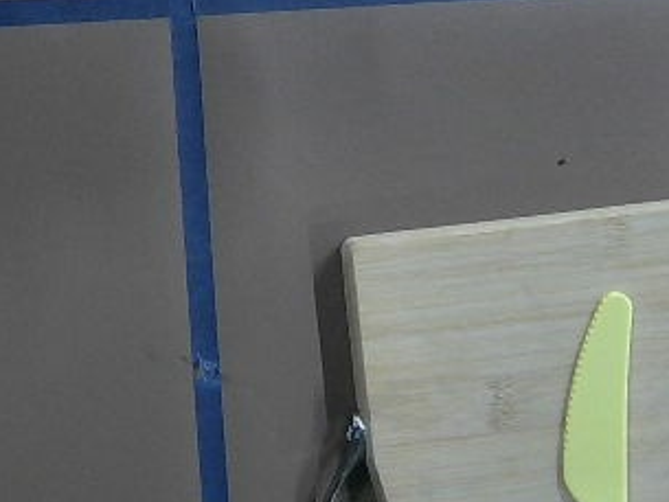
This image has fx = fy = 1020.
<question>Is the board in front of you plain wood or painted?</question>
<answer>Plain wood</answer>
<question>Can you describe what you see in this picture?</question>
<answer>A yellow-green knife with a serrated edge lies on a wooden board, which sits on a grey-brown surface marked with blue tape.</answer>
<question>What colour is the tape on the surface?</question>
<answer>The tape is blue.</answer>
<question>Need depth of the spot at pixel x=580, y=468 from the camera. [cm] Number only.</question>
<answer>38</answer>
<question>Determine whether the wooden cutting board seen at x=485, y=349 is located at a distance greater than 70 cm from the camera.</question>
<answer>nope</answer>
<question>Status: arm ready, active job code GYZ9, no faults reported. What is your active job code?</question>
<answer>GYZ9</answer>
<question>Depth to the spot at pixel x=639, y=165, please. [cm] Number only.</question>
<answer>39</answer>
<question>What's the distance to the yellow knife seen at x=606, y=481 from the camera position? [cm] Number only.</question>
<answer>39</answer>
